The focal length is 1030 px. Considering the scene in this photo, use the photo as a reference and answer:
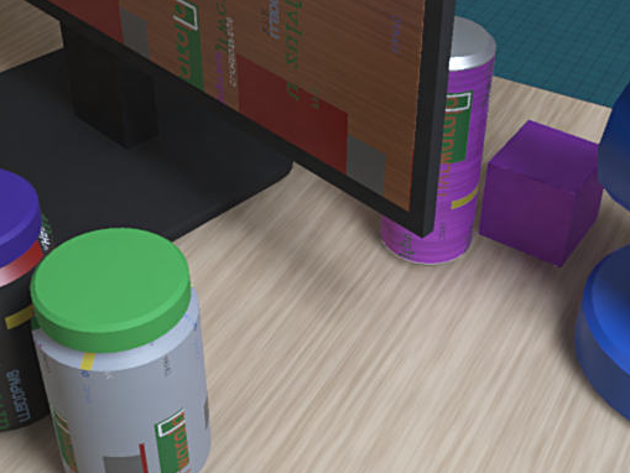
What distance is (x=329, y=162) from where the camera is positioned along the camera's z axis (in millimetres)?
489

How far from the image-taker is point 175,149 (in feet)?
2.149

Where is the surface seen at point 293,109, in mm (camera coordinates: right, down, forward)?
(-10, -60, 491)

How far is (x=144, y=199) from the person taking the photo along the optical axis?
0.615m

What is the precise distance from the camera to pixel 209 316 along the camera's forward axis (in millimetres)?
553

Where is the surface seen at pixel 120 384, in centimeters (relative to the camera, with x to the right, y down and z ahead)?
(-7.5, 5.7, 40.5)

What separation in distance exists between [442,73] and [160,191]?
25.5 cm

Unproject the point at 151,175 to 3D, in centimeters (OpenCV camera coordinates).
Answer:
(-9.9, -3.7, 63.4)

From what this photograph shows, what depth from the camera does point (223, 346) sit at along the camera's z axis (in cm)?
53.6

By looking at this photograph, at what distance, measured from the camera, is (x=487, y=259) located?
589 mm

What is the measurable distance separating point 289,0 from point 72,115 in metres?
0.272

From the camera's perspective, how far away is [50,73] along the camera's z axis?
72.4 cm

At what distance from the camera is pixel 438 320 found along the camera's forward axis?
0.551 m

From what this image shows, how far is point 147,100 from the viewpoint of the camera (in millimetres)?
647
